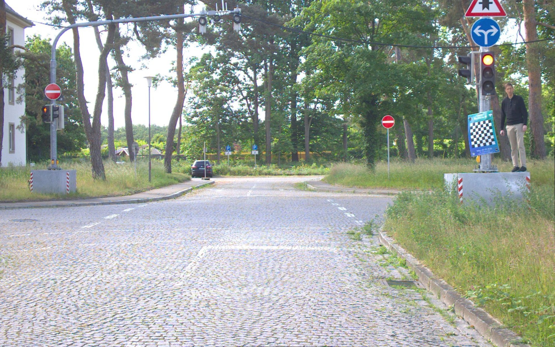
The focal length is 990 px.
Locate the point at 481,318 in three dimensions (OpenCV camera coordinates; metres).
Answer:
(1.97, 1.41, 9.49)

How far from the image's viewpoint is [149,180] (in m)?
47.3

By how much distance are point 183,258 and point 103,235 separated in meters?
5.58

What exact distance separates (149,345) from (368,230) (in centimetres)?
1304

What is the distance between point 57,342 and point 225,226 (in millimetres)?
13043

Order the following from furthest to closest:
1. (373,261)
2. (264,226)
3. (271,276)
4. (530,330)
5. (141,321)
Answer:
(264,226) → (373,261) → (271,276) → (141,321) → (530,330)

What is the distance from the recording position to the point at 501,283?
10.4 m

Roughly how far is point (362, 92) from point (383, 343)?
41923mm

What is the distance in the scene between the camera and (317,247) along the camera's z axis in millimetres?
16808

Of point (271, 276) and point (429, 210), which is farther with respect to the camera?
point (429, 210)

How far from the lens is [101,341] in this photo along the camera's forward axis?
8128 millimetres

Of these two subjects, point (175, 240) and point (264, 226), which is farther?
point (264, 226)

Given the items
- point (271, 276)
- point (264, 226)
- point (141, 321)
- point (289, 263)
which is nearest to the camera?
point (141, 321)

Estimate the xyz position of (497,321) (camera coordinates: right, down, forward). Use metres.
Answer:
(2.06, 1.40, 9.23)

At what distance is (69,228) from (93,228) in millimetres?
526

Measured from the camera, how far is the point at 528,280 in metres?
10.0

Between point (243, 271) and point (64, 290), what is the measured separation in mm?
2570

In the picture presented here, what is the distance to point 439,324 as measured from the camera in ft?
31.8

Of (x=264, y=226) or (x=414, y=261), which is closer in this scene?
(x=414, y=261)

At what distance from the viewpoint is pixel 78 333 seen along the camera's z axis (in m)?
8.55

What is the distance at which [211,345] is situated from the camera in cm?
811

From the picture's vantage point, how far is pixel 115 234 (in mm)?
20113

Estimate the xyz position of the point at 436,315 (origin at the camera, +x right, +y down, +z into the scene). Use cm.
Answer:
(168, 151, 1035)
